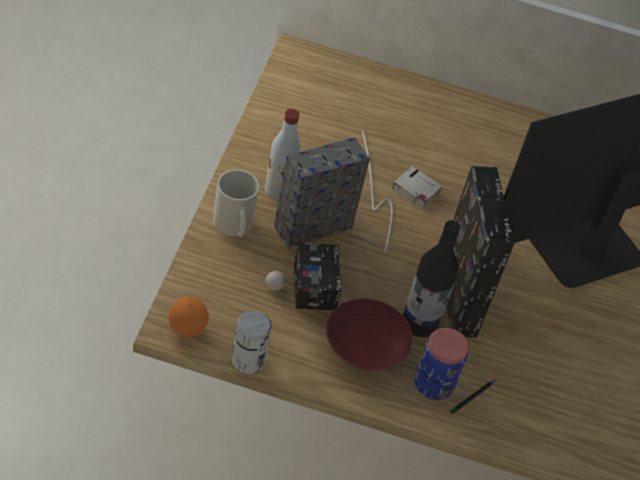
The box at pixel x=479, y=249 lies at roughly 2.52 metres from the camera.
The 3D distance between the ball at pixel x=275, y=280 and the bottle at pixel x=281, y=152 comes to 0.28 metres.
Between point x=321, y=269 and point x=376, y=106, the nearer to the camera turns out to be point x=321, y=269.
